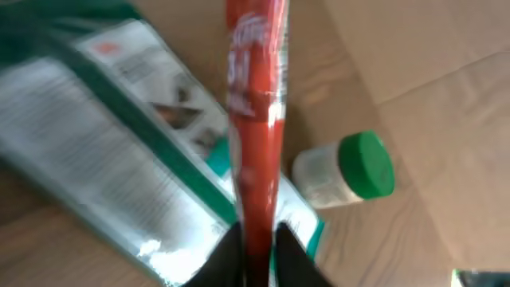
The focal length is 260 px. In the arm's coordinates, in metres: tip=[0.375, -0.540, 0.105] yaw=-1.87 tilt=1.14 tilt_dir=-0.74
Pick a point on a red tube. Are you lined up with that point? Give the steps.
Red tube: at (254, 119)
Spot straight below the gripper: (151, 254)
Offset right in the picture ≈ -0.033 m (measured parallel to the ground, though from here the point appears right of the landing spot)
Offset up in the picture ≈ 0.018 m
Picture right, in the arm's axes = (cos(yaw), sin(yaw)) = (cos(-1.87), sin(-1.87)) = (-0.295, -0.956)
Picture up, in the arm's axes = (-sin(yaw), cos(yaw)) = (0.956, -0.295)
Move = offset right × picture right + offset up × picture up = -0.033 × (-0.295, -0.956) + 0.018 × (0.956, -0.295) = (0.027, 0.026) m
Goal = tip + move = (0.375, -0.540) + (0.027, 0.026) = (0.402, -0.514) m
Length of the move = √(0.027² + 0.026²) = 0.037 m
Lined up (within 0.02 m)? 0.037 ≥ 0.02, so no
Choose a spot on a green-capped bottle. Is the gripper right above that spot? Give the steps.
Green-capped bottle: at (346, 169)
Spot straight below the gripper: (151, 254)
Offset right in the picture ≈ 0.135 m
Offset up in the picture ≈ 0.076 m
Picture right, in the arm's axes = (cos(yaw), sin(yaw)) = (cos(-1.87), sin(-1.87)) = (-0.295, -0.956)
Picture up, in the arm's axes = (-sin(yaw), cos(yaw)) = (0.956, -0.295)
Move = offset right × picture right + offset up × picture up = 0.135 × (-0.295, -0.956) + 0.076 × (0.956, -0.295) = (0.033, -0.151) m
Goal = tip + move = (0.375, -0.540) + (0.033, -0.151) = (0.408, -0.691) m
Length of the move = √(0.033² + (-0.151)²) = 0.155 m
Lined up (within 0.02 m)? 0.155 ≥ 0.02, so no
